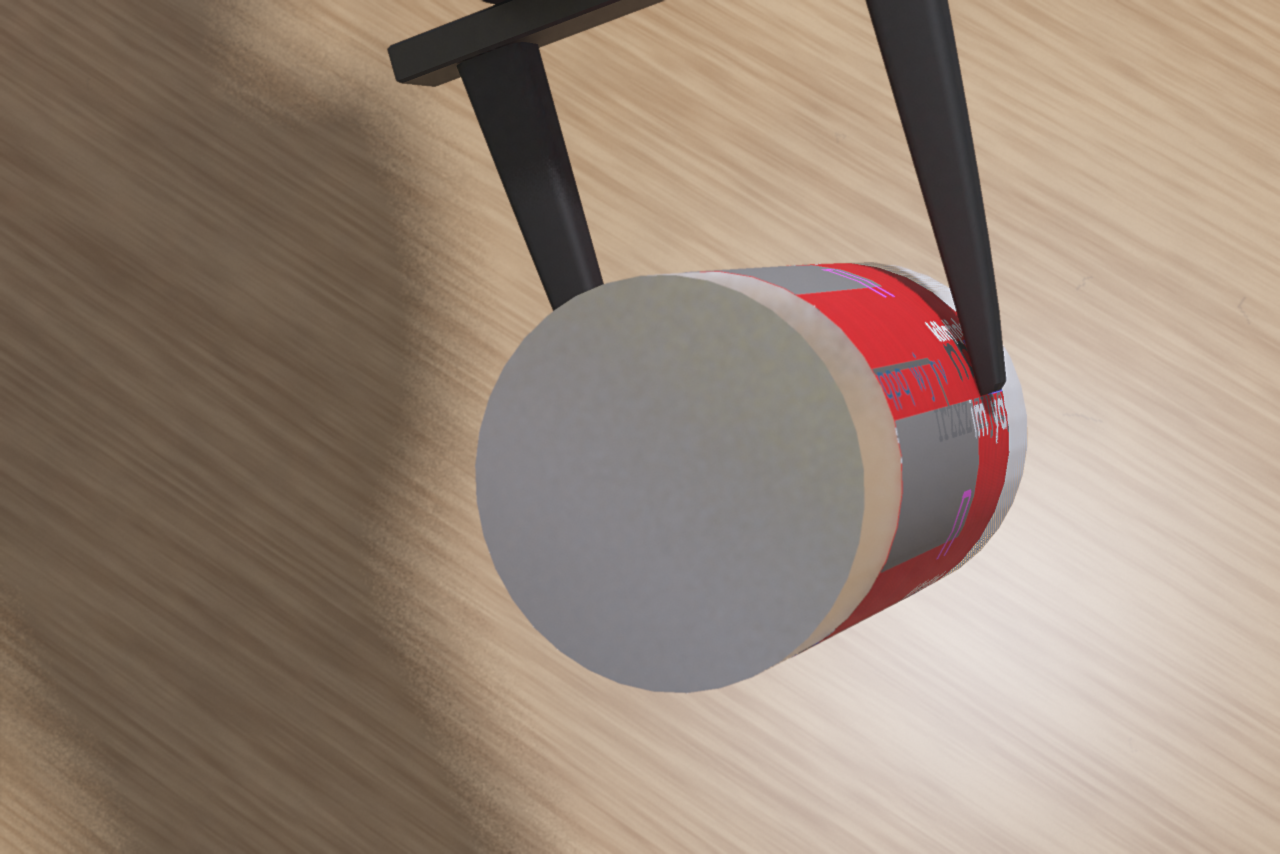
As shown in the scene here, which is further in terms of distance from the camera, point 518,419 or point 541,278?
point 541,278

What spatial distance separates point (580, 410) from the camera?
0.29 meters

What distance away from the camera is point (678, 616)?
289 millimetres

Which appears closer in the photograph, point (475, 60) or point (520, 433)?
point (520, 433)

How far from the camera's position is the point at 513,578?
11.70 inches

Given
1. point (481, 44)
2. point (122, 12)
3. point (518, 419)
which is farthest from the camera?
point (122, 12)

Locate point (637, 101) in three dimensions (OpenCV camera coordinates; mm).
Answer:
(-1, -86, 631)

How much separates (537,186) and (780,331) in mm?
80

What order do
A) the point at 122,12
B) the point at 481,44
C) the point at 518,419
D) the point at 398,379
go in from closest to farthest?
the point at 518,419 < the point at 481,44 < the point at 398,379 < the point at 122,12

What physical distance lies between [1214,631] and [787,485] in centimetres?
31.6

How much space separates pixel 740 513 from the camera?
28.5 cm

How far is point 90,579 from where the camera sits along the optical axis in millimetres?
581

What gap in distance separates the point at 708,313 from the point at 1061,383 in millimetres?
328

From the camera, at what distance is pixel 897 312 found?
1.048 ft

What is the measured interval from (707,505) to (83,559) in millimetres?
331

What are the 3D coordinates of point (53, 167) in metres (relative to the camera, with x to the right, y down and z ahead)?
(-0.153, -0.068, 0.626)

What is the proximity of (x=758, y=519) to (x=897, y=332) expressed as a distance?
0.04m

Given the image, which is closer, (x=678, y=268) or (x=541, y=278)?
(x=541, y=278)

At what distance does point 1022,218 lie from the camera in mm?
616

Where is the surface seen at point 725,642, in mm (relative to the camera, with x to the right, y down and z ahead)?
(10, 26, 287)

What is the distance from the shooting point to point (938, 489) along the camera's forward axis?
12.13 inches

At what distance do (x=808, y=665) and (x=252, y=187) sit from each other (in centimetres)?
19.2

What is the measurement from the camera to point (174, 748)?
56.5cm
